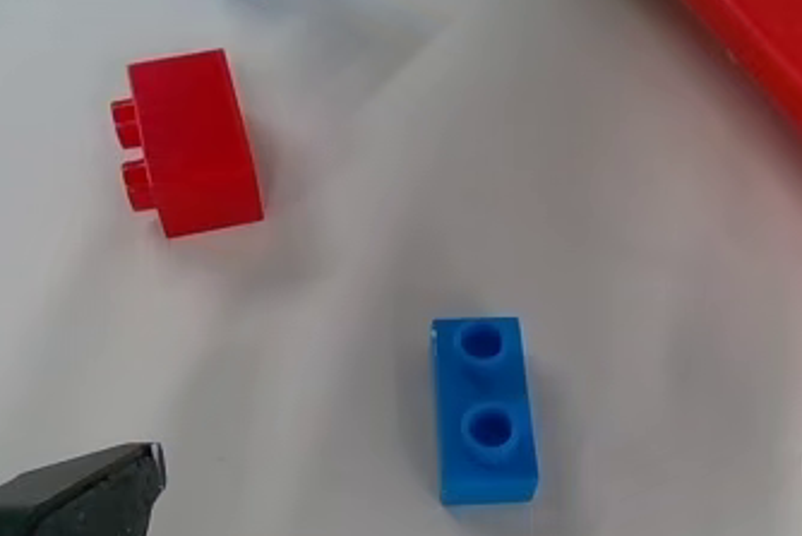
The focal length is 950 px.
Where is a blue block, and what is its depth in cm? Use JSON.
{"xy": [486, 429], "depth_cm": 16.2}
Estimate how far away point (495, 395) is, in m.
0.164
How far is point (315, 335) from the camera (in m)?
0.186
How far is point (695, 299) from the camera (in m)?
0.193
